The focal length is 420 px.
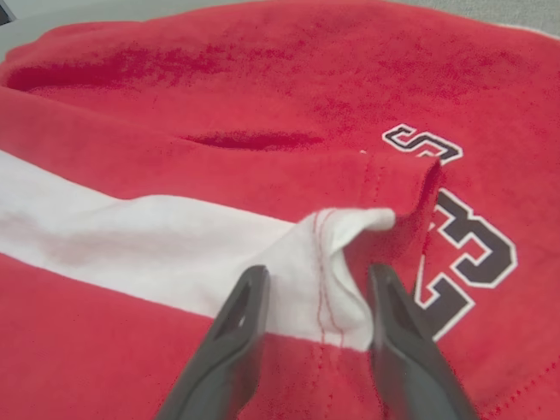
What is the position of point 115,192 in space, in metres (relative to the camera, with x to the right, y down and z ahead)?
(-0.061, -0.006, 0.161)

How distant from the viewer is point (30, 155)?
176 mm

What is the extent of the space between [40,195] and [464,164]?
5.96 inches

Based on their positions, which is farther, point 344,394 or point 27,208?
point 27,208

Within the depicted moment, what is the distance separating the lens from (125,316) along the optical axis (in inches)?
5.17

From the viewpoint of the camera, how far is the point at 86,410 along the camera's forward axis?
0.378ft

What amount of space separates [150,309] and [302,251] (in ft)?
0.172

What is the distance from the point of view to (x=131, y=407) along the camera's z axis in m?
0.113

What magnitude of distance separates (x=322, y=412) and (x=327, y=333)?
0.019 meters

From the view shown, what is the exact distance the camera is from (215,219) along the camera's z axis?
0.450ft

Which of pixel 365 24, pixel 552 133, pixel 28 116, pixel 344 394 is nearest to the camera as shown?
pixel 344 394

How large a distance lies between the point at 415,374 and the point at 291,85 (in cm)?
12.6

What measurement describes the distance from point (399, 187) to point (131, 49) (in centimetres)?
13.3

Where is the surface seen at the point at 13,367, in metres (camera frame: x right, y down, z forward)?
(-0.080, 0.048, 0.128)

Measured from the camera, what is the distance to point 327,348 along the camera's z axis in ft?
0.335

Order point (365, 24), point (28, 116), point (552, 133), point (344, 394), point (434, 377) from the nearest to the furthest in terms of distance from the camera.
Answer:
point (434, 377), point (344, 394), point (552, 133), point (365, 24), point (28, 116)

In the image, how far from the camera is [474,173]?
0.125m

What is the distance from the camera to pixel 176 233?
138 mm

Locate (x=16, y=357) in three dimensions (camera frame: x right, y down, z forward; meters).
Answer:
(-0.081, 0.045, 0.130)

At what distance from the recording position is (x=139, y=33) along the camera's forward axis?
0.190 metres

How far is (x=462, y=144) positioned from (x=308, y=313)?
7.4 centimetres

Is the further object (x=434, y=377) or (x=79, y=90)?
(x=79, y=90)

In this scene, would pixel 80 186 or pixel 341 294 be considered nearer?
pixel 341 294
